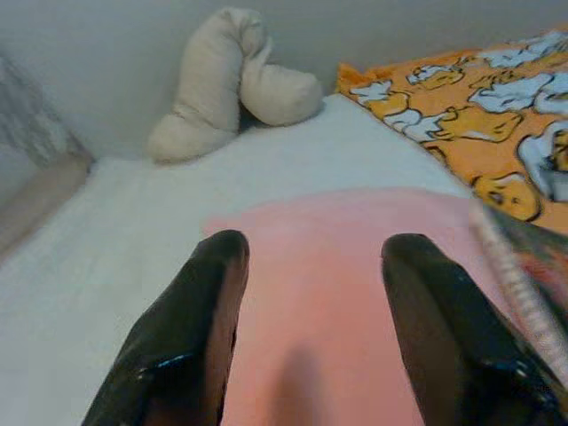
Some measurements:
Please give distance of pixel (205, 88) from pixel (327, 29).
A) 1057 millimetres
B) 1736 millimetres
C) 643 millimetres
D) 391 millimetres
D

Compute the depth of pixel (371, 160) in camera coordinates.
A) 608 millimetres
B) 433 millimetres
A

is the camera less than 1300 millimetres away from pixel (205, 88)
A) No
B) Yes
B

